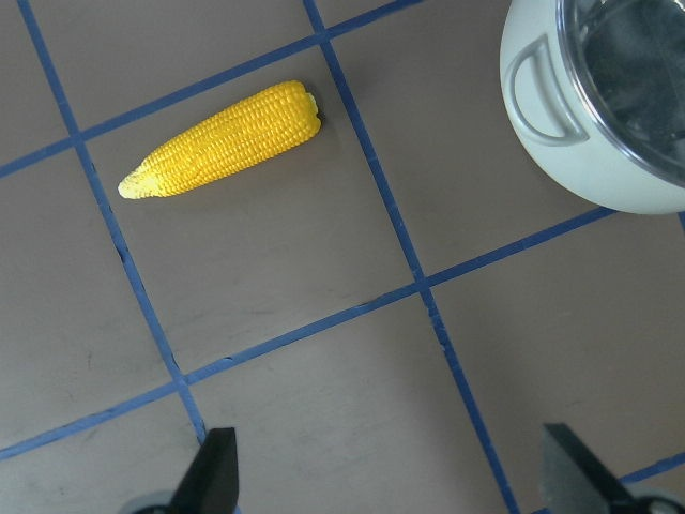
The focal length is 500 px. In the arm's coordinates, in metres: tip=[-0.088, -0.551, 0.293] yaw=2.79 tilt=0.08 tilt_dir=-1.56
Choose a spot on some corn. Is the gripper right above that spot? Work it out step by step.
Corn: at (274, 120)
Where the gripper would land: (368, 312)
Gap right in the picture ~ -0.075 m
Gap up in the picture ~ 0.161 m
Picture right, in the arm's axes = (cos(yaw), sin(yaw)) = (cos(2.79), sin(2.79)) = (-0.939, 0.344)
Picture up, in the arm's axes = (-sin(yaw), cos(yaw)) = (-0.344, -0.939)
Move = gap right * picture right + gap up * picture up = -0.075 * (-0.939, 0.344) + 0.161 * (-0.344, -0.939) = (0.015, -0.177) m
Target = tip + move = (-0.088, -0.551) + (0.015, -0.177) = (-0.073, -0.728) m
Length of the move = sqrt(0.015**2 + (-0.177)**2) = 0.178 m
Lined up (within 0.02 m)? 0.178 >= 0.02, so no
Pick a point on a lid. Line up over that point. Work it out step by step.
Lid: at (622, 45)
Where the gripper would land: (368, 312)
Gap right in the picture ~ 0.199 m
Gap up in the picture ~ 0.217 m
Picture right, in the arm's axes = (cos(yaw), sin(yaw)) = (cos(2.79), sin(2.79)) = (-0.939, 0.344)
Picture up, in the arm's axes = (-sin(yaw), cos(yaw)) = (-0.344, -0.939)
Move = gap right * picture right + gap up * picture up = 0.199 * (-0.939, 0.344) + 0.217 * (-0.344, -0.939) = (-0.262, -0.135) m
Target = tip + move = (-0.088, -0.551) + (-0.262, -0.135) = (-0.350, -0.686) m
Length of the move = sqrt((-0.262)**2 + (-0.135)**2) = 0.295 m
Lined up already (within 0.02 m)? 0.295 >= 0.02, so no
